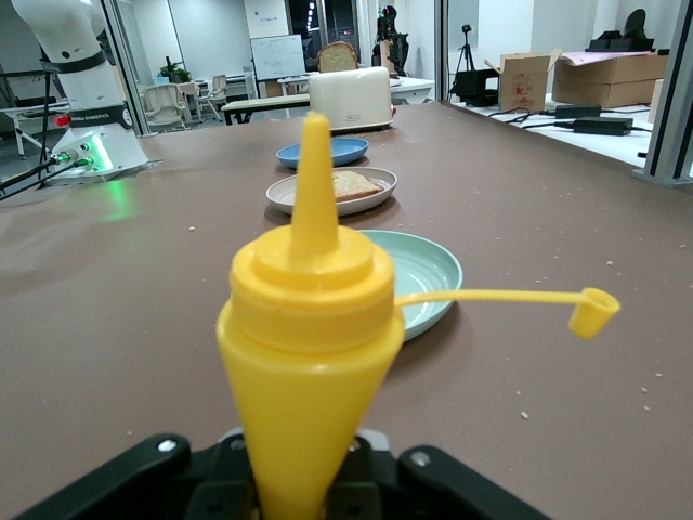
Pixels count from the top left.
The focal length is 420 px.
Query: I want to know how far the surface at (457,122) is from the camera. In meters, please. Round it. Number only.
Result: 1.19
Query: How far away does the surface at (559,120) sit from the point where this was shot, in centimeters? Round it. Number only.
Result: 110
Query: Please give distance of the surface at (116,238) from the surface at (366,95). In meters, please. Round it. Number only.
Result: 0.80
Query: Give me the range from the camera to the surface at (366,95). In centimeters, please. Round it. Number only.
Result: 115
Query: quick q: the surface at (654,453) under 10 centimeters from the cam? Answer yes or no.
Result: no
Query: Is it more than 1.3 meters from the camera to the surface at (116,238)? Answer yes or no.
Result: no
